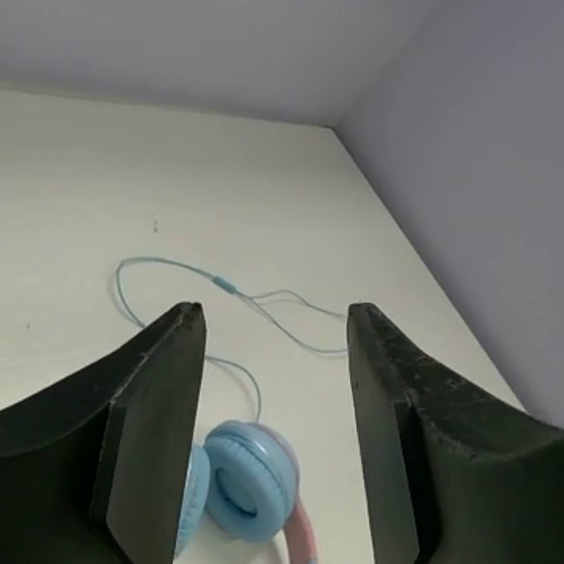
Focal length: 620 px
Is the round ear cup near (255, 477) positioned less than 0.7 meters from the arm's fingertips? Yes or no?
Answer: yes
